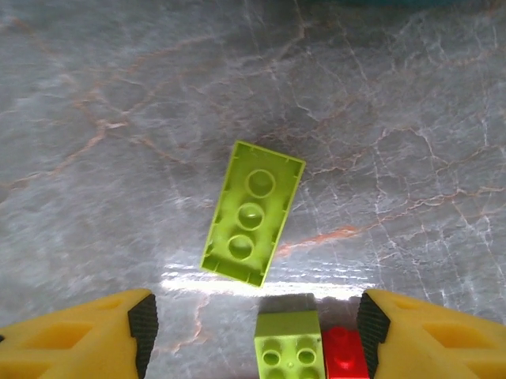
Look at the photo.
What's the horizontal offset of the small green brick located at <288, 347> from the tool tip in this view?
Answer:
Right by 15 mm
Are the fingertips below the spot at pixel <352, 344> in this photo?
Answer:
No
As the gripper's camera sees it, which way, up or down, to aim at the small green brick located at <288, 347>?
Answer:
Down
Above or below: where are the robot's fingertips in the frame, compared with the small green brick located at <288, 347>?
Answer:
Above
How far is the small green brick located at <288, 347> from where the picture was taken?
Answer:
Approximately 144 mm
